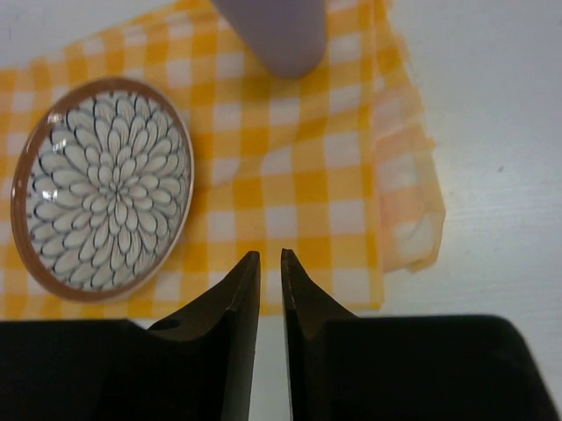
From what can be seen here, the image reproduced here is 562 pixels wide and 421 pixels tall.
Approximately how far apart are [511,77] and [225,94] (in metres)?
0.23

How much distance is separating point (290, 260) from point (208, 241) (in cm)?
17.4

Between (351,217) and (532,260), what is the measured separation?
12.4 cm

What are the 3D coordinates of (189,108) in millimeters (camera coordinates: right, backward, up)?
(-86, -320, 97)

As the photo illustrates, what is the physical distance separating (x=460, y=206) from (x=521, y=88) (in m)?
0.10

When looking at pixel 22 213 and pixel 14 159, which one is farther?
pixel 14 159

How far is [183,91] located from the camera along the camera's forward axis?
12.77 inches

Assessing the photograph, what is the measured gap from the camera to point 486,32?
26.4cm

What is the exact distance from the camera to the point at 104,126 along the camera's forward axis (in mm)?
343

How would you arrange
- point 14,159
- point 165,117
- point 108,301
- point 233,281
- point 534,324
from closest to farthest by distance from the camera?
point 233,281
point 534,324
point 108,301
point 165,117
point 14,159

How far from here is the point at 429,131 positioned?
265 mm

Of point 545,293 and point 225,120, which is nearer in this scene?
point 545,293

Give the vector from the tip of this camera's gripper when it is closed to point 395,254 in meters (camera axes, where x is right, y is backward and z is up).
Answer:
(0.084, -0.094, -0.010)

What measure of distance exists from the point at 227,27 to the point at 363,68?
135mm

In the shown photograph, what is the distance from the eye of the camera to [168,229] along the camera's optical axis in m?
0.30

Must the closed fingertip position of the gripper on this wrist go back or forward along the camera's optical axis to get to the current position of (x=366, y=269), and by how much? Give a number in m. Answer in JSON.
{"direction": "forward", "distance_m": 0.100}

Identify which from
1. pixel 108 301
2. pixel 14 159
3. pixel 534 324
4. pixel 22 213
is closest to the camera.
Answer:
pixel 534 324

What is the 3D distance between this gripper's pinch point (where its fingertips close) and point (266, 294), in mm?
129

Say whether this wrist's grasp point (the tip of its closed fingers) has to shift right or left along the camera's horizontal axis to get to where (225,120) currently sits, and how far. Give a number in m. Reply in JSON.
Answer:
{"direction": "left", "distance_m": 0.046}

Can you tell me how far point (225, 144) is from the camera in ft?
1.00

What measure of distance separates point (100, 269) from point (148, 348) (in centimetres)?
32.1

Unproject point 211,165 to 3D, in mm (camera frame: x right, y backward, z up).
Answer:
(-63, -306, 42)

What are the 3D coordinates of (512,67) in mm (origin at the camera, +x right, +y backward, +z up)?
(171, -255, 109)

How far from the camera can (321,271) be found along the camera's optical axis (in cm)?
26.0

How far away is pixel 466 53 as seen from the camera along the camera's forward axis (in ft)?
0.87

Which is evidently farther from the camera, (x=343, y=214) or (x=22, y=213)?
(x=22, y=213)

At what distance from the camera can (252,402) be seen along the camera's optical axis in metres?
0.28
